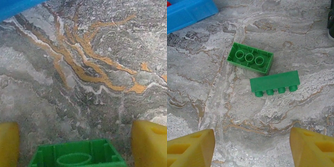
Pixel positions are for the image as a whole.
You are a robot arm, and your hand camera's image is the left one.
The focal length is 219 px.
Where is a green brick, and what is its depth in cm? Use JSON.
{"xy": [76, 164], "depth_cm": 7.1}
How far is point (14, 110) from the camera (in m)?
0.10
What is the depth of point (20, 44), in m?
0.10
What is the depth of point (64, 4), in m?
0.11
